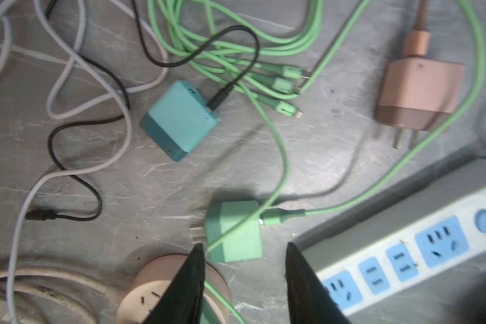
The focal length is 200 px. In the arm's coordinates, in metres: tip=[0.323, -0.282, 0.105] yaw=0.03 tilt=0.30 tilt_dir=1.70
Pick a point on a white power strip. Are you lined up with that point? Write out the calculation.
White power strip: pixel (475, 208)
Where the gripper would land: (246, 181)
Error right in the image ≈ 0.173 m
Error up in the image ≈ -0.009 m
Image right, in the arm's axes = (cos(yaw), sin(yaw)) = (cos(0.03), sin(0.03)) = (1.000, 0.030)
Image up, in the arm's axes = (-sin(yaw), cos(yaw)) = (-0.030, 1.000)
Move = error right × image right + error up × image up = 0.173 × (1.000, 0.030) + (-0.009) × (-0.030, 1.000) = (0.173, -0.004) m
New position = tip + move = (0.323, -0.282) + (0.173, -0.004) = (0.496, -0.286) m
Length of the move = √(0.173² + (-0.004)²) = 0.173 m
Lined up (within 0.02 m)? 0.173 ≥ 0.02, so no
